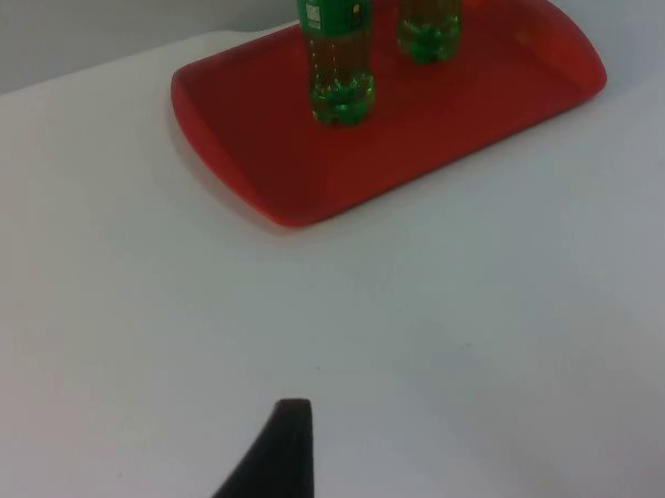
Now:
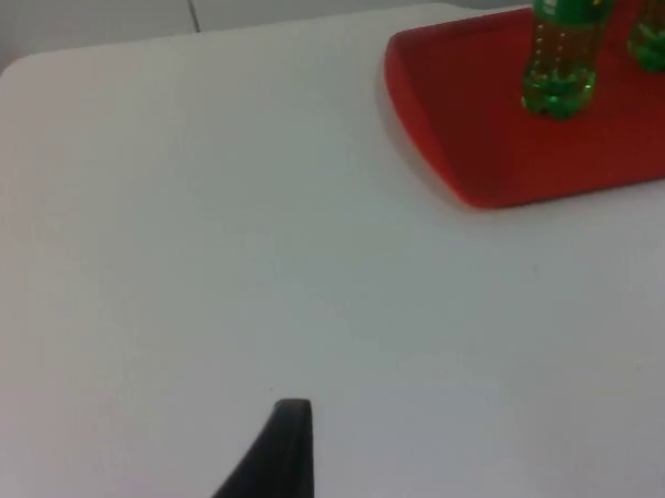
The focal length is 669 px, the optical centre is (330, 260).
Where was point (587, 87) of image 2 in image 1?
[369, 90]
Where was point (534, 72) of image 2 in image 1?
[317, 86]
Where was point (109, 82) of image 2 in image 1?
out of view
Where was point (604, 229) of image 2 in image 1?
[414, 221]
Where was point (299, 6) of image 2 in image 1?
[69, 57]
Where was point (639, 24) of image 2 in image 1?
[402, 22]
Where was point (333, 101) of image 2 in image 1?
[127, 148]
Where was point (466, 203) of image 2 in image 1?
[284, 225]
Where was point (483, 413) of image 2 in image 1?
[344, 429]
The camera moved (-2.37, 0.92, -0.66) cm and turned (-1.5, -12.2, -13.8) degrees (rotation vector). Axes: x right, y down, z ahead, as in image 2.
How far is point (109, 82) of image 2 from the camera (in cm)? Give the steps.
Same point in image 1: out of view, so can't triangulate
Estimated depth ~ 68.9 cm
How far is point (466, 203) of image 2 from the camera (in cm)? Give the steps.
Same point in image 1: (284, 225)
Lens distortion: small
With the camera's turn undone = (284, 225) rotated by (1.5, 12.2, 13.8) degrees = (438, 214)
Parallax in x = 438 - 466 = -28 px
Pixels from centre = 438 - 330 = 108 px
Depth = (focal length * move right - pixels from centre * move ahead) / parallax = (669 * (-2.37) - 108 * (-0.66)) / (-28) = (-1585.53 - (-71.28)) / (-28) = -1514.25 / (-28) = 54.1 cm
